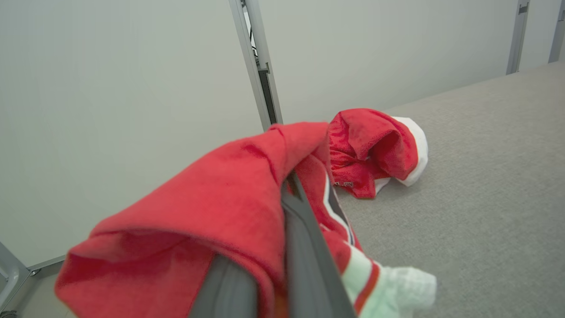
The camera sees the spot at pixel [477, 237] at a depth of 22.3 centimeters.
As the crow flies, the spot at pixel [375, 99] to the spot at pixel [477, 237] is 72.0 centimeters.
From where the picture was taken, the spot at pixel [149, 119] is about 67.4 centimeters away.
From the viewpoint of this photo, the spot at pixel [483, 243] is 21.7 centimeters away.
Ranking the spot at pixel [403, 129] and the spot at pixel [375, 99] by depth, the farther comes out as the spot at pixel [375, 99].
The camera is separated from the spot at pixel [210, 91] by 69.3 centimeters.
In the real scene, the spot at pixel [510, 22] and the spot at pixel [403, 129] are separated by 108.2 centimeters, point to point.
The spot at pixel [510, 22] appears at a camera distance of 85.9 centimeters.
